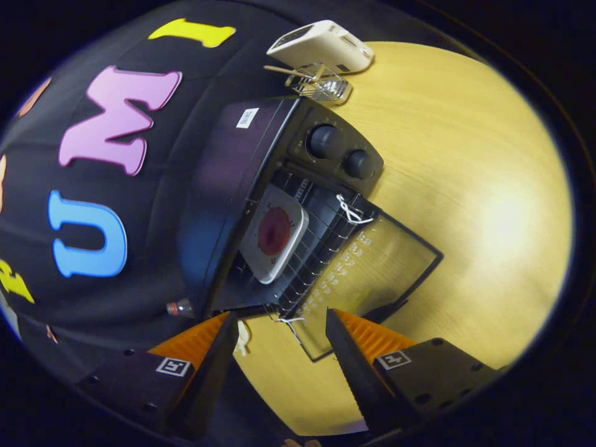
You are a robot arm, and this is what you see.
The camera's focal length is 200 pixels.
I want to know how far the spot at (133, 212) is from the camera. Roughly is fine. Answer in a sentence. In this image, the depth of the spot at (133, 212) is roughly 18 inches.
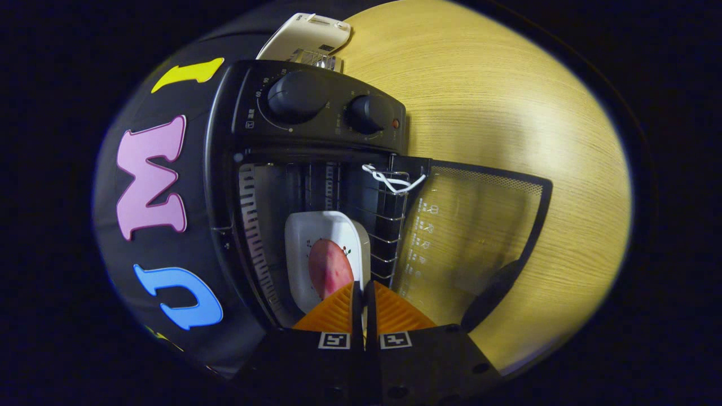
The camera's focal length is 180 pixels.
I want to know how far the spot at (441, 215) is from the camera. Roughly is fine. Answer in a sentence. In this image, the depth of the spot at (441, 215) is roughly 7 inches.
